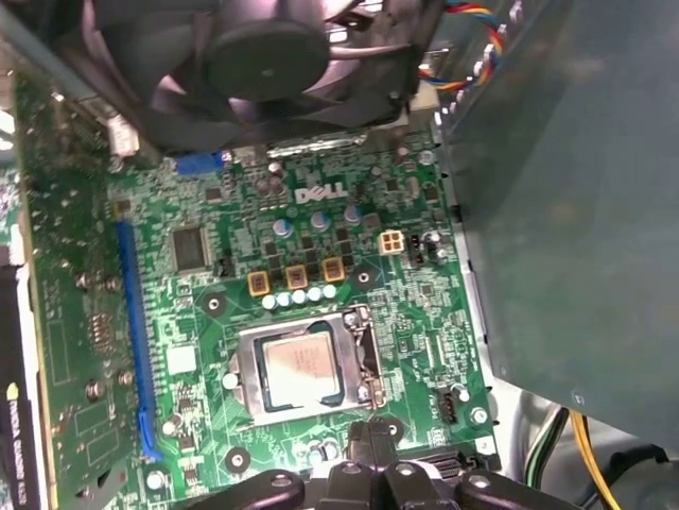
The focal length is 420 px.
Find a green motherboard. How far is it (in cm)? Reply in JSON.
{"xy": [248, 300], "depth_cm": 20.8}
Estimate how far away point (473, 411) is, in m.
0.20
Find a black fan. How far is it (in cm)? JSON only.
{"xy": [208, 74], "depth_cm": 11.9}
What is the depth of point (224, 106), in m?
0.15
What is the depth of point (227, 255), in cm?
21.0
